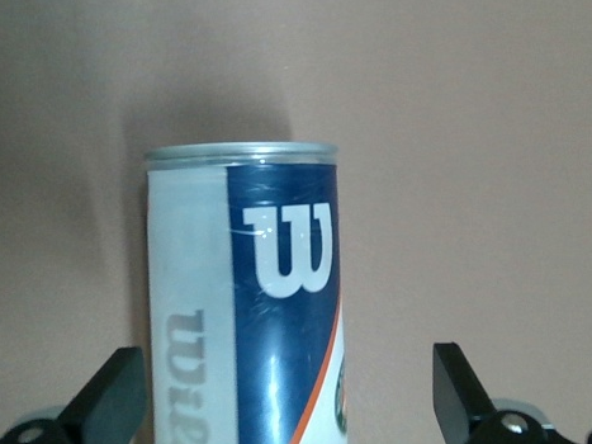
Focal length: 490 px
> How far is the can from the end effector fingertips?
0.020 m.
